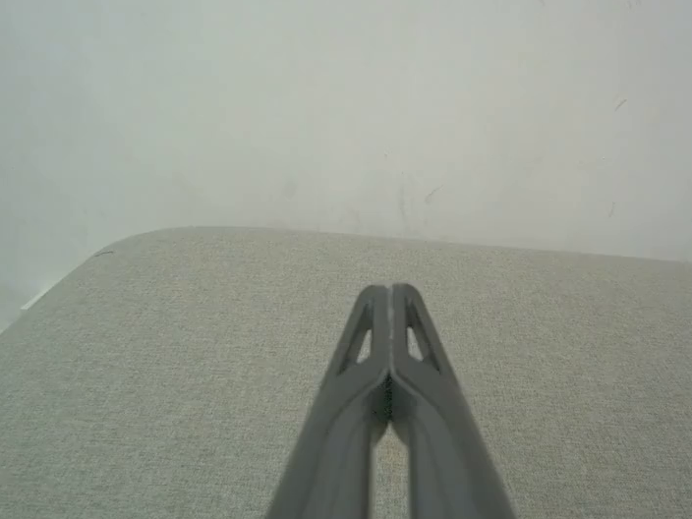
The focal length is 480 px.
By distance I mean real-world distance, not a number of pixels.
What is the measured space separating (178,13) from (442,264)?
1.287 feet

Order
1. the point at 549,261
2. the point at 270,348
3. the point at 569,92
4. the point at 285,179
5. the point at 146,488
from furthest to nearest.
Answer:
1. the point at 285,179
2. the point at 569,92
3. the point at 549,261
4. the point at 270,348
5. the point at 146,488

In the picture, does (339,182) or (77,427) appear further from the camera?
(339,182)

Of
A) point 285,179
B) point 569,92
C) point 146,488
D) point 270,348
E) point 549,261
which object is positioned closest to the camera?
point 146,488

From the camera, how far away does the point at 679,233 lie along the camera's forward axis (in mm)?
571

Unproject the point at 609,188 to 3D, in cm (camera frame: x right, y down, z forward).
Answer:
(32.3, -8.7, 55.6)

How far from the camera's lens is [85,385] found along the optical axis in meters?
0.323

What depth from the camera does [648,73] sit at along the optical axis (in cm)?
48.3

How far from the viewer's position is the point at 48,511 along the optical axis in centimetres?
25.1

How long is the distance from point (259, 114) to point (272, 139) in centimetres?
3.3

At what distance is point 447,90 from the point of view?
20.76 inches

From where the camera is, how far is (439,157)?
570mm

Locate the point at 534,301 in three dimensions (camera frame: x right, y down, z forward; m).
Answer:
(0.144, 0.033, 0.361)

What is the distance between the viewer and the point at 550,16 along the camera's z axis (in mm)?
470

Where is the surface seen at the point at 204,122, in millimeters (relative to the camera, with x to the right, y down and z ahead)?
(-167, -164, 588)

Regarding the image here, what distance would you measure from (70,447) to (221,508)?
0.337 ft

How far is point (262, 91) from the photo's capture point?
55.9cm

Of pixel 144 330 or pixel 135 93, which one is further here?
pixel 135 93

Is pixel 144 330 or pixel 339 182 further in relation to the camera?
pixel 339 182

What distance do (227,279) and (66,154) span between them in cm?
36.4

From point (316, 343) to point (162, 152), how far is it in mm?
394

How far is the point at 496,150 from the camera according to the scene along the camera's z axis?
555 mm

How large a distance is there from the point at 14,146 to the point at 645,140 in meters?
0.770
